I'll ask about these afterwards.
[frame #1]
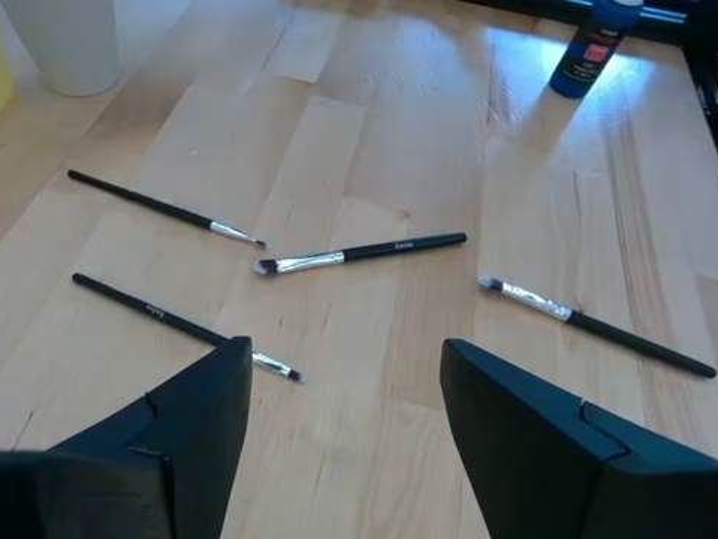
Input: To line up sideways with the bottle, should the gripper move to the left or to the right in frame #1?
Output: right
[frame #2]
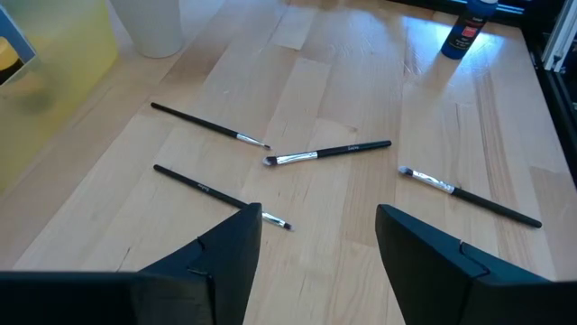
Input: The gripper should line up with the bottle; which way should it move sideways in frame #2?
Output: right
